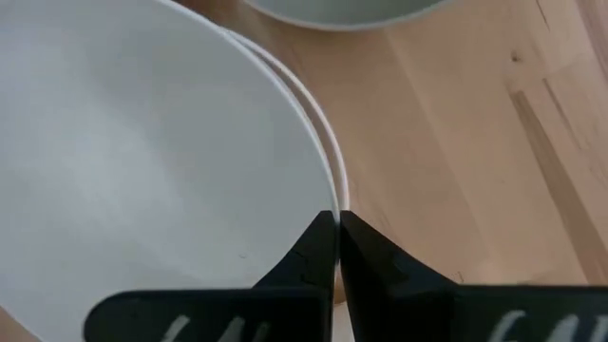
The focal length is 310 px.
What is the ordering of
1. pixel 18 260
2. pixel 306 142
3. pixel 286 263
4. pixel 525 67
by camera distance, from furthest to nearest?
pixel 525 67, pixel 18 260, pixel 306 142, pixel 286 263

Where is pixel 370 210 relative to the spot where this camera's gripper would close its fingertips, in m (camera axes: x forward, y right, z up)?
(0.085, 0.028, -0.006)

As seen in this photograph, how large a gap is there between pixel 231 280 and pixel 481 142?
15.6cm

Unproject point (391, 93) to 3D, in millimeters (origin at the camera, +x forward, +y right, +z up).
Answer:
(178, 47, 45)

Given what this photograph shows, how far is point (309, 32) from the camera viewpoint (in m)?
0.175

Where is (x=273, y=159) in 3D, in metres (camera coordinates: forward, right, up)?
(0.118, -0.014, 0.005)

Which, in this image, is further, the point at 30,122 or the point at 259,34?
the point at 259,34

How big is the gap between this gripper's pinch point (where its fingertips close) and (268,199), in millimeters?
33

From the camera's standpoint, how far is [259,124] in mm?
113

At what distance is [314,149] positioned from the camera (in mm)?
106

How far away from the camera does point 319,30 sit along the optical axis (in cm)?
17.4

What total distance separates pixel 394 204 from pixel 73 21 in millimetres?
177

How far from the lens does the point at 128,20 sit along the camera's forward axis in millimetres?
104

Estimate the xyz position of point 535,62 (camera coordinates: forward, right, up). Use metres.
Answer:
(0.165, 0.122, 0.060)

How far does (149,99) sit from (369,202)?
13.3 cm

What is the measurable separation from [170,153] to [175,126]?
13 mm

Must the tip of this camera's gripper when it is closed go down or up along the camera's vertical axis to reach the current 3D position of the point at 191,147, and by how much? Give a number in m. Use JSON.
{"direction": "up", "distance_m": 0.029}

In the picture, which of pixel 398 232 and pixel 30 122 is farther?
pixel 398 232

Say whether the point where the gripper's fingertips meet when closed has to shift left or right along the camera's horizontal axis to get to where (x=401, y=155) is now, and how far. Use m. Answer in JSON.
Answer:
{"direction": "right", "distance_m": 0.044}

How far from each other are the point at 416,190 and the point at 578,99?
99 mm

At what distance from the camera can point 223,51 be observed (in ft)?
0.335

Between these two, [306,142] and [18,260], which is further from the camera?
[18,260]

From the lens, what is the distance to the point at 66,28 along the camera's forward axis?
109mm

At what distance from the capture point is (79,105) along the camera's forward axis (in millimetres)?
124

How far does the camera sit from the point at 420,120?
179mm

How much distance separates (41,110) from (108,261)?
2.77 inches

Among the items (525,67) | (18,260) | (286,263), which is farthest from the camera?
(525,67)
